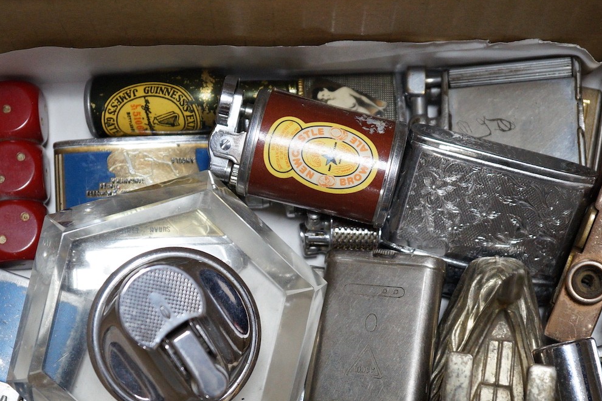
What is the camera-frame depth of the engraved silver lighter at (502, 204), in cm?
20.7
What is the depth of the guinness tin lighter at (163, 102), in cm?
22.4
